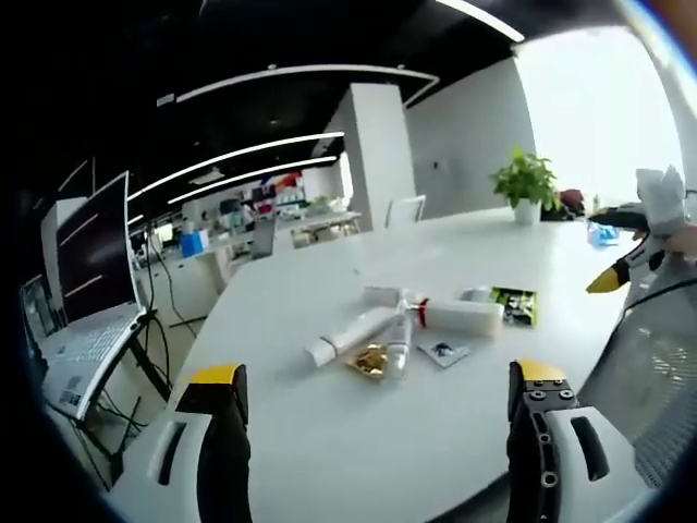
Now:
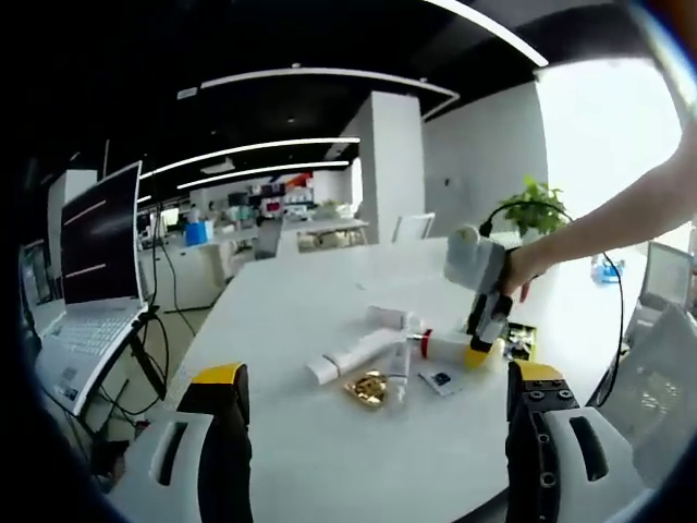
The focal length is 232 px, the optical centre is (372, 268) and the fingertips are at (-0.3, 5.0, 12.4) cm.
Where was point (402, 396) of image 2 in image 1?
[403, 365]
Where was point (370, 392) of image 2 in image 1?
[372, 364]
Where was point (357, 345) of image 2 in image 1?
[354, 324]
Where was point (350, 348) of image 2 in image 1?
[346, 327]
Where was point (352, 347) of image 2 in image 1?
[349, 326]
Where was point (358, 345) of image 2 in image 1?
[355, 324]
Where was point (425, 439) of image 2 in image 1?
[429, 409]
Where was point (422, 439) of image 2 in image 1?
[425, 410]
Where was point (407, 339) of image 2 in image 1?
[406, 310]
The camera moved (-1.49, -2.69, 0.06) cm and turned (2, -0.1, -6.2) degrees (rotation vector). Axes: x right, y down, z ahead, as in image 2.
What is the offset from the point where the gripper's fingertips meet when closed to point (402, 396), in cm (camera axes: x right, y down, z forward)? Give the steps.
Match in image 1: (403, 365)
Lens distortion: too large to triangulate
Depth ≈ 24.5 cm
Right of the camera ≈ 3.6 cm
Down from the camera ≈ 15.2 cm
From the fingertips = (right, down, depth) - fingertips = (3.6, 15.2, 24.5) - (-0.3, 5.0, 12.4) = (3.9, 10.2, 12.1) cm
Would closing now pinch that exact spot? no
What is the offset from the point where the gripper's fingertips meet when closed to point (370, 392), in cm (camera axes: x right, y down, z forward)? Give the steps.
Match in image 1: (372, 364)
Lens distortion: too large to triangulate
Depth ≈ 27.3 cm
Right of the camera ≈ -0.2 cm
Down from the camera ≈ 16.3 cm
From the fingertips = (right, down, depth) - fingertips = (-0.2, 16.3, 27.3) - (-0.3, 5.0, 12.4) = (0.1, 11.3, 14.9) cm
Would closing now pinch that exact spot? no
